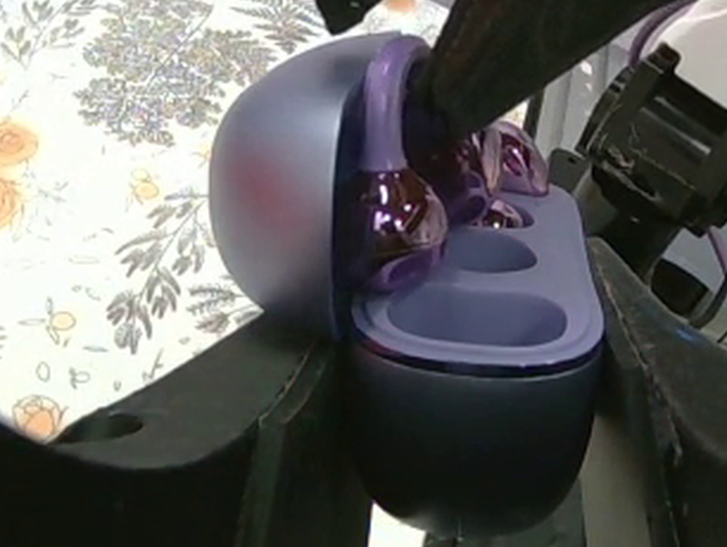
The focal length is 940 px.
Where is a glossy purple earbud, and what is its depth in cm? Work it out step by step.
Pixel: (402, 219)
Opposite edges: (388, 44), (405, 284)
Span in pixels = sqrt((405 - 388)**2 + (284 - 44)**2) = 241 px
Real span ~ 2.6 cm
Depth = focal length * real span / span in pixels = 940 * 2.6 / 241 = 10.1 cm
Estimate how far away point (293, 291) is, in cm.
9.2
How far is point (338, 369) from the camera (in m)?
0.10
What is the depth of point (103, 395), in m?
0.36
